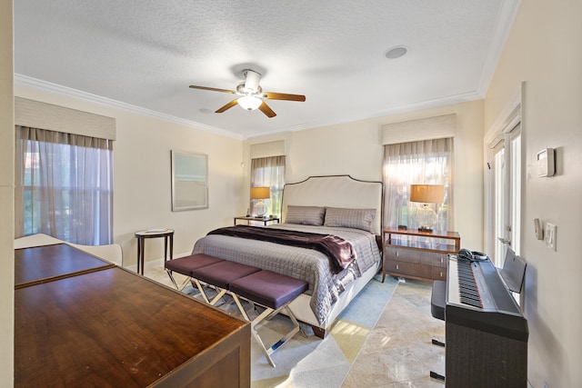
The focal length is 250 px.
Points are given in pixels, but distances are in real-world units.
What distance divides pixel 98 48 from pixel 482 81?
4076 mm

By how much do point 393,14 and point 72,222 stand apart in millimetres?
4219

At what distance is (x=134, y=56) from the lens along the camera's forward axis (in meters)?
2.42

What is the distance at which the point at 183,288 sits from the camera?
9.75 ft

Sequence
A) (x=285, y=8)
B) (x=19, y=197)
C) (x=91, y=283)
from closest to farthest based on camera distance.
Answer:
(x=91, y=283)
(x=285, y=8)
(x=19, y=197)

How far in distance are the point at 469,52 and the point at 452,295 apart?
2.29 meters

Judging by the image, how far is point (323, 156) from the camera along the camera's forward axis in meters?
4.58

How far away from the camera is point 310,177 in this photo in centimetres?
467

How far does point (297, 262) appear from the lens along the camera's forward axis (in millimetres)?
2240

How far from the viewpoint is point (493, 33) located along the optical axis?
2.04 m

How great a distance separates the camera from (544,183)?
4.19 feet

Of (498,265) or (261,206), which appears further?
(261,206)

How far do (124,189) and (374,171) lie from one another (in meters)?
3.92

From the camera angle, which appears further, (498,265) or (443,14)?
(498,265)

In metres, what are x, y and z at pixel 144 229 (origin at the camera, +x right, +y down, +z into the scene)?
(-2.35, 0.57, 3.92)

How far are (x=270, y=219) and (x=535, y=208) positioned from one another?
3.92 meters

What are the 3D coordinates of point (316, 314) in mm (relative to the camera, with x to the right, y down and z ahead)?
(207, 1002, 2031)

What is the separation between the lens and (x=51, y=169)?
119 inches

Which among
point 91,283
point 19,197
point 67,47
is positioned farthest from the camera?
point 19,197

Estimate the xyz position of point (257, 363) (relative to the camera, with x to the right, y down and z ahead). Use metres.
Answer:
(-0.25, 1.28, 1.86)

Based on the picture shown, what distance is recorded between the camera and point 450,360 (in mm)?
1195

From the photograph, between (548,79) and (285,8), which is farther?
(285,8)

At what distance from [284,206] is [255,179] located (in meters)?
1.00
